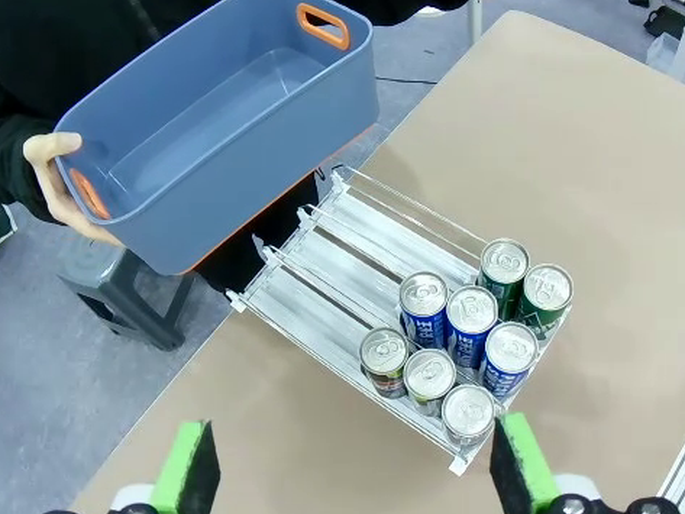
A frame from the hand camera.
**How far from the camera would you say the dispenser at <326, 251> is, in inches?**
28.5 in, roughly.

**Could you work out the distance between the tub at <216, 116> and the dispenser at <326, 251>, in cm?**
That's roughly 26.5 cm.

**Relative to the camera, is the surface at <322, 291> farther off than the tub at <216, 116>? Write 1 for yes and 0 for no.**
1

